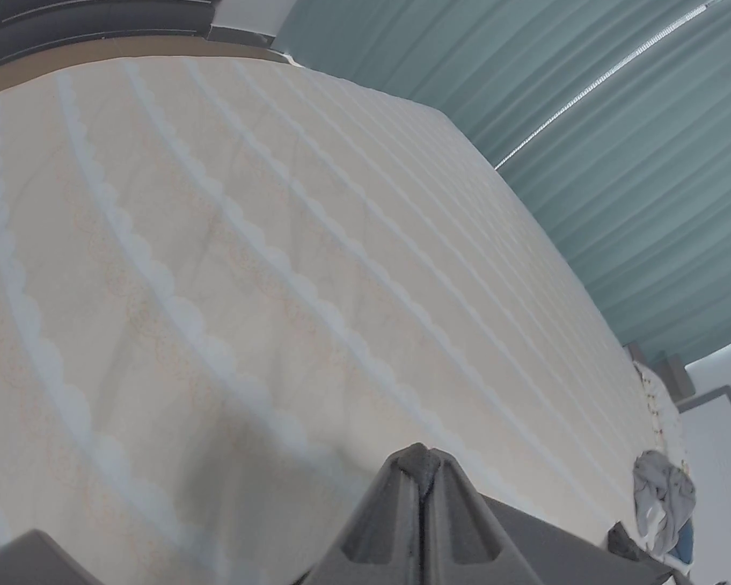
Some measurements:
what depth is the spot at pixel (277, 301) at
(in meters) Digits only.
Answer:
0.191
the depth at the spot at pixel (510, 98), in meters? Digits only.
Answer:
1.033
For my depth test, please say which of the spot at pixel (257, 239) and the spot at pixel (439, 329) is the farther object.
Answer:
spot at pixel (439, 329)
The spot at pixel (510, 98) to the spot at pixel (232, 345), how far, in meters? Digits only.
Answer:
1.473
